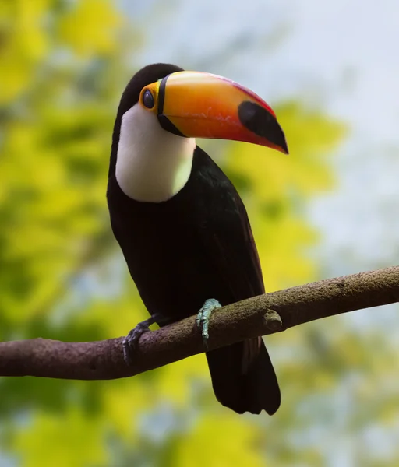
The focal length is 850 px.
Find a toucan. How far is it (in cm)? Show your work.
Location: (191, 215)
Edges: (163, 63), (225, 405)
Apparent size = √((225 - 163)² + (405 - 63)²) = 348 px
Actual size ≈ 43.0 cm
Depth = focal length · actual size / apparent size = 850 · 43.0 / 348 = 105.0 cm
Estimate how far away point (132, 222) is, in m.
1.05
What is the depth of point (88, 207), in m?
1.37
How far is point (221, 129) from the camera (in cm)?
98.8
